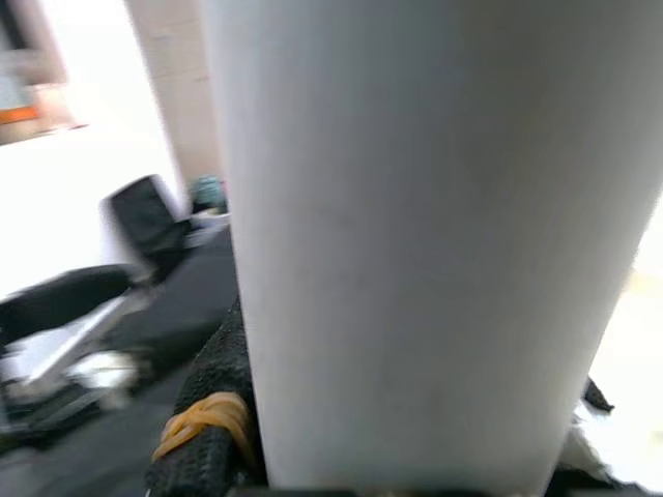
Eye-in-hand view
Along the viewing direction, how far away is the leg @ x=415, y=238?
(a) 4.6 cm (b) 9.3 cm
a

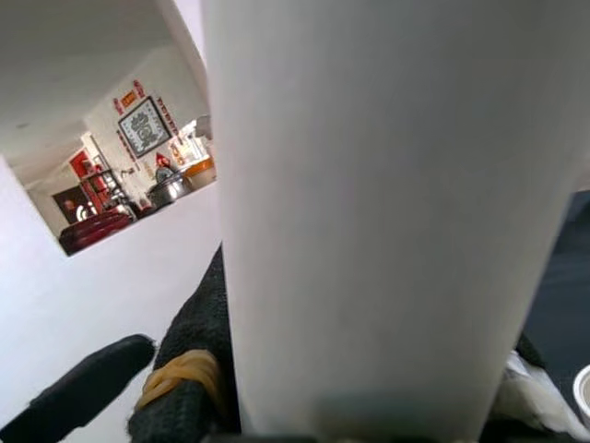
Along the viewing direction, how far away is the leg tube @ x=387, y=212?
(a) 4.9 cm (b) 3.1 cm (c) 1.2 cm (d) 1.9 cm
a

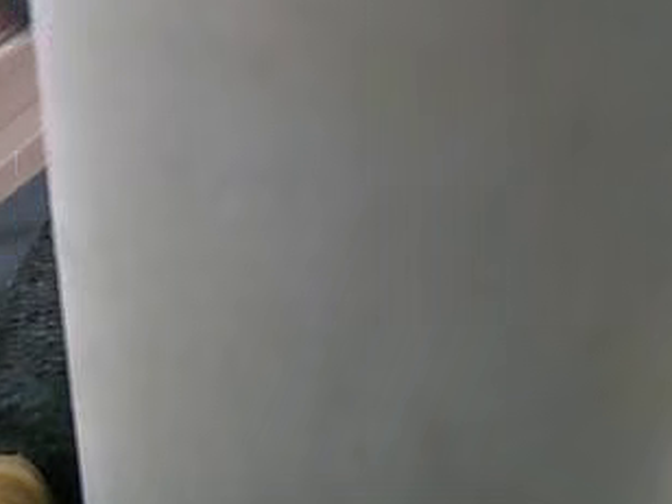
Along the viewing direction, how far away is the table leg @ x=446, y=129?
(a) 30.3 cm (b) 16.4 cm (c) 4.8 cm (d) 8.8 cm
c

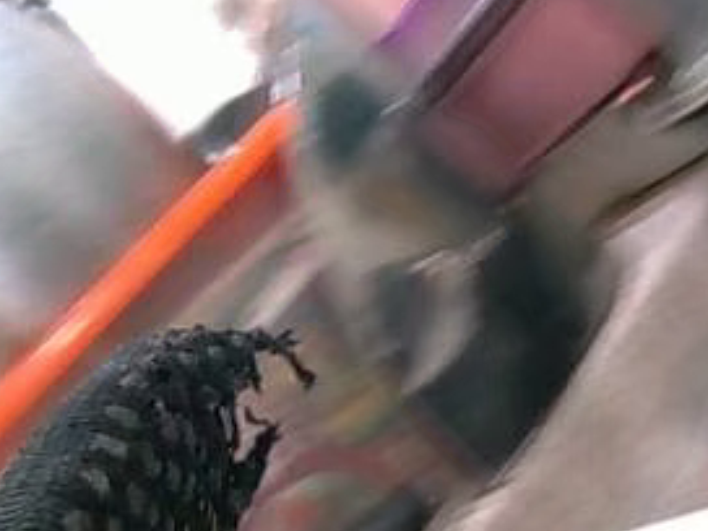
Along the viewing direction, how far away is the surface at x=1, y=266?
(a) 45.7 cm (b) 74.9 cm (c) 200.7 cm (d) 122.6 cm
b

